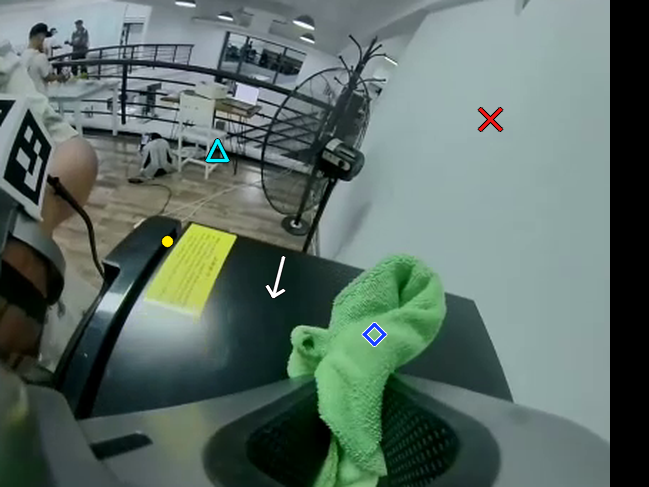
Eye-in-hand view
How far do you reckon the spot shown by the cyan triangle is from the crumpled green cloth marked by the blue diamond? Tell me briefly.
About 125.8 inches.
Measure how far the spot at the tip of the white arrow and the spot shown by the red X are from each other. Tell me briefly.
Just about 30.7 inches.
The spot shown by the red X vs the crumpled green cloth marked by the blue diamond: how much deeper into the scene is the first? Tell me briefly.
It's 15.5 inches deeper.
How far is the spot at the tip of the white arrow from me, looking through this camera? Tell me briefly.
It's roughly 6.2 inches from the lens.
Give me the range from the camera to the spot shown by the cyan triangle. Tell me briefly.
Roughly 109.2 inches from the viewpoint.
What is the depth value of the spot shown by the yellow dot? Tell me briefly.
I'd estimate 6.8 inches.
